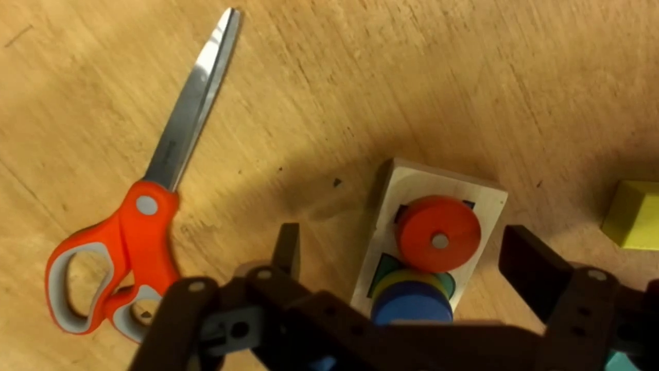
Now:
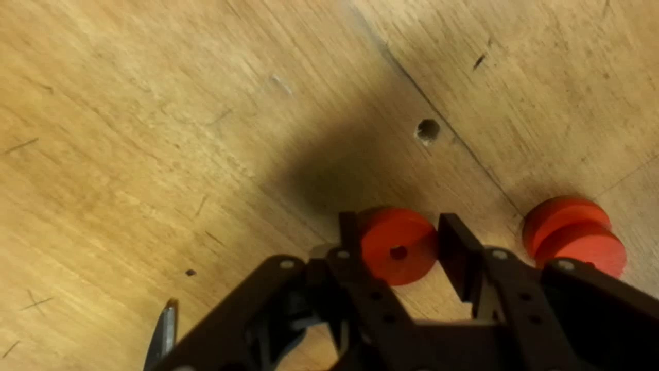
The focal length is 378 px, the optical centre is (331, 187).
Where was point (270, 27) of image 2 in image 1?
out of view
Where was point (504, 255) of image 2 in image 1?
on the gripper
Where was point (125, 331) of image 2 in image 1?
[167, 45]
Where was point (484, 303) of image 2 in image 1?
on the gripper
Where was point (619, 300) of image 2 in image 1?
on the gripper
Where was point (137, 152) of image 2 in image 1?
out of view
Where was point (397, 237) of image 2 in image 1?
moved
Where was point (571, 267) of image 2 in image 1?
on the gripper
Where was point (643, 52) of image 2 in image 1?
out of view
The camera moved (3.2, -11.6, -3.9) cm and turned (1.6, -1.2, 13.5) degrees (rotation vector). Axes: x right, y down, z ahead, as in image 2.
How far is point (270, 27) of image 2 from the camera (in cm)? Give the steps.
Match in image 1: out of view, so can't triangulate
Estimated depth ≈ 14.4 cm
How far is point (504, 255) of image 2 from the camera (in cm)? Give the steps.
Match in image 1: it moves with the camera, so can't triangulate
Estimated depth ≈ 12.7 cm
